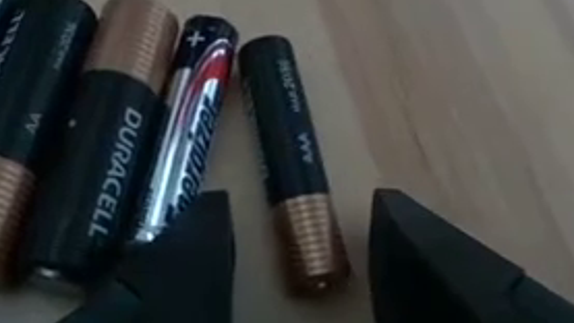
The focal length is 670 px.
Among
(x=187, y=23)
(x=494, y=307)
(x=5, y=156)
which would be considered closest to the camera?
(x=494, y=307)

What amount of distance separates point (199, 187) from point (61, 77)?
0.093 ft

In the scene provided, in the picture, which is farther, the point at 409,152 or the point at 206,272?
the point at 409,152

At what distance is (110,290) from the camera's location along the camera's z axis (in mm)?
72

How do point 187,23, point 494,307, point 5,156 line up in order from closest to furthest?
point 494,307
point 5,156
point 187,23

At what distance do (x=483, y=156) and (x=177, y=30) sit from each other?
0.194ft

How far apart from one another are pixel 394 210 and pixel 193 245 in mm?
30

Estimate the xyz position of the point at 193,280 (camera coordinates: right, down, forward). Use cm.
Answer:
(-1.0, 1.3, 7.5)

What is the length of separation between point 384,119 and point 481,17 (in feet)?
0.109

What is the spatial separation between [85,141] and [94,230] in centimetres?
1.4

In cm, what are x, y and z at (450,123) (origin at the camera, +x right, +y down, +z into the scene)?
(3.0, -0.7, 12.7)

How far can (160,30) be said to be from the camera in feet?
0.365

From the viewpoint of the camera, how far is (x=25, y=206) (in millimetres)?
99

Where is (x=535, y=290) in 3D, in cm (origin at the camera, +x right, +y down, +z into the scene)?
(2.6, 1.3, 7.5)

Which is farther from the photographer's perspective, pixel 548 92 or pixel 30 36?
pixel 548 92

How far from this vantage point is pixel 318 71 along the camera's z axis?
0.413 feet

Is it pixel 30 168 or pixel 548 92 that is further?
pixel 548 92

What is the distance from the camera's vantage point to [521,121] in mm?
129

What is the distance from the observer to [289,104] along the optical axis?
11.5 centimetres

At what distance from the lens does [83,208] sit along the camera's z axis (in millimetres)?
96

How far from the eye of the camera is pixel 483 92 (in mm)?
131

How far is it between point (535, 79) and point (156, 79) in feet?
0.241

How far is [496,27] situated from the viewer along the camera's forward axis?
0.137m
